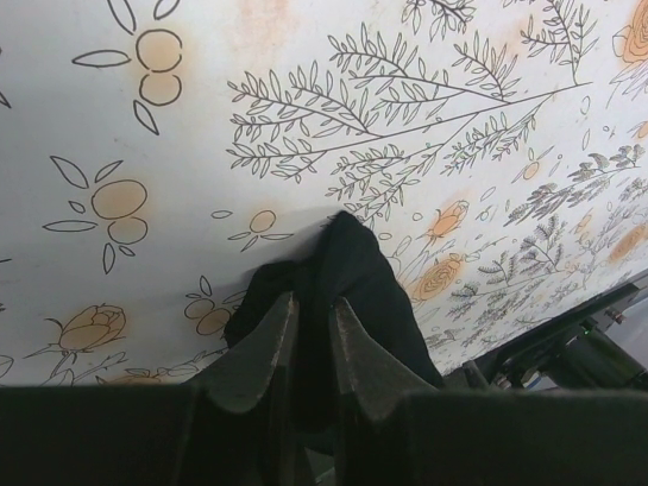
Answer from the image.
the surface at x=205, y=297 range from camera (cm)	14.9
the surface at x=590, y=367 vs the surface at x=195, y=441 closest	surface at x=195, y=441
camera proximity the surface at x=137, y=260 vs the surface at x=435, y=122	surface at x=137, y=260
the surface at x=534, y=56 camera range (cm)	16.0
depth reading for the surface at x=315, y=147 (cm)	13.4
